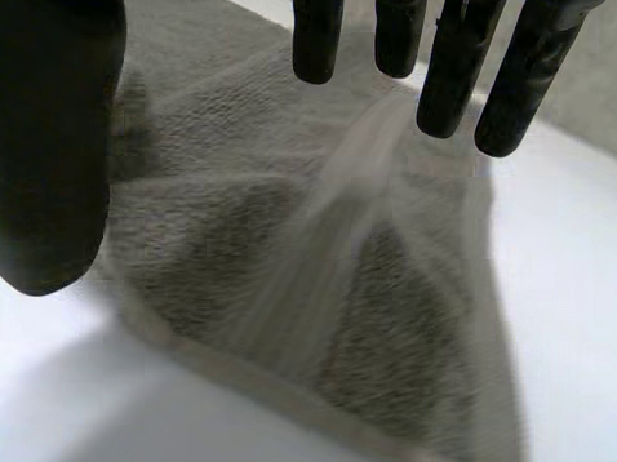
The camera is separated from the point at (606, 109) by 57.6 centimeters.
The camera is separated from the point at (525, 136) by 53.3 centimeters.
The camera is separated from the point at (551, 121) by 60.2 centimeters.
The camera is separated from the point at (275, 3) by 66.7 centimeters.
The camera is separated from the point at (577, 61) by 57.2 centimeters.
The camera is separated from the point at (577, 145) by 56.1 centimeters.
